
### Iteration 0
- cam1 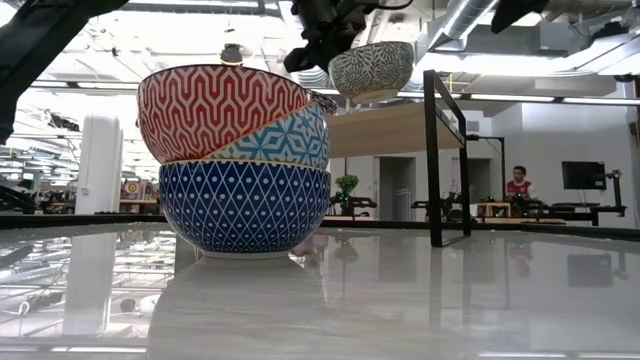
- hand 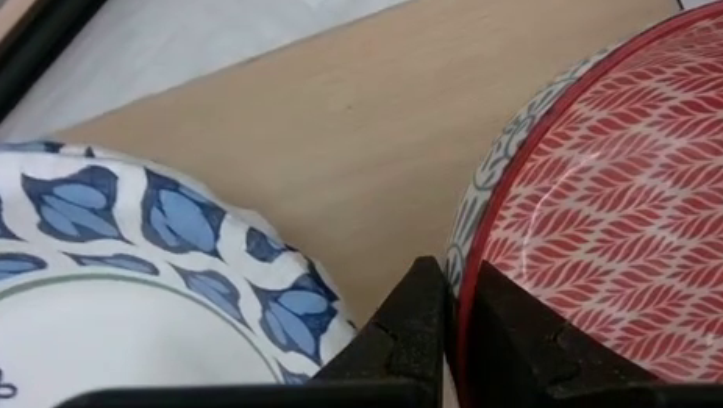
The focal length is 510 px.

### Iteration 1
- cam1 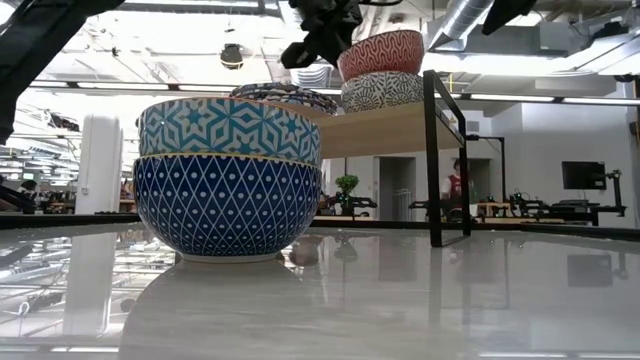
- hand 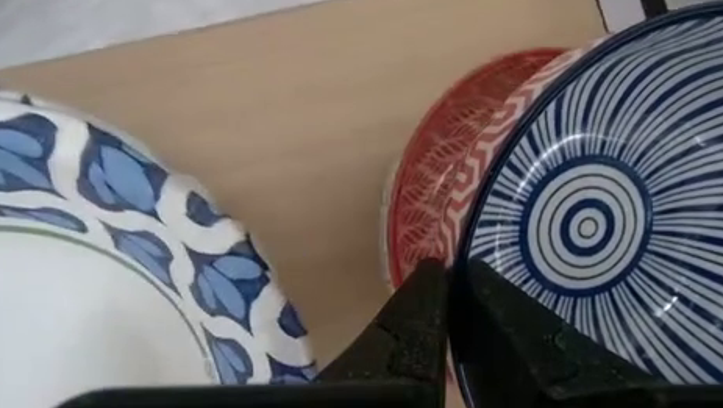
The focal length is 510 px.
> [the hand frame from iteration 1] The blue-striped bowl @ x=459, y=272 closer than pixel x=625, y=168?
Yes
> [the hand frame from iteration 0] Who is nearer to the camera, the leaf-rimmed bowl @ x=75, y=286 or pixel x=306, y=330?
Pixel x=306, y=330 is in front.
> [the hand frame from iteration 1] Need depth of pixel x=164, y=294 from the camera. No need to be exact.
I'd say 16 centimeters.
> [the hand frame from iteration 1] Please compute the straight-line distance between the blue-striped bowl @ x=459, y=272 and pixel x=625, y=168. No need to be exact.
My estimate is 7 centimeters.
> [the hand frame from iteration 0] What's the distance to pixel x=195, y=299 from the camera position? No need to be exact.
Maybe 15 centimeters.
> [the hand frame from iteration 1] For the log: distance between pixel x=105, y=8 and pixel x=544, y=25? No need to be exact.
27 centimeters or so.
